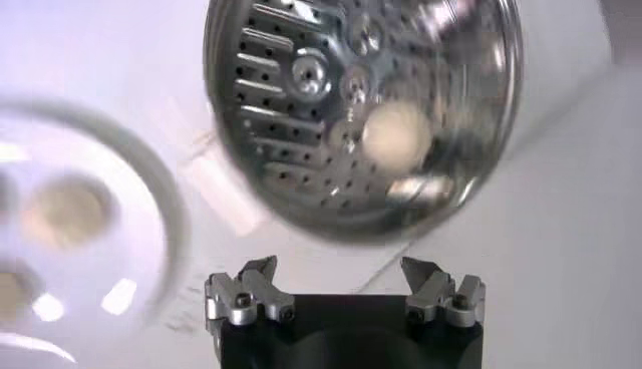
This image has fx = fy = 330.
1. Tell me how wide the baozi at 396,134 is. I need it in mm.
70
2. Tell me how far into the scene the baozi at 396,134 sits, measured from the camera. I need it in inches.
12.7
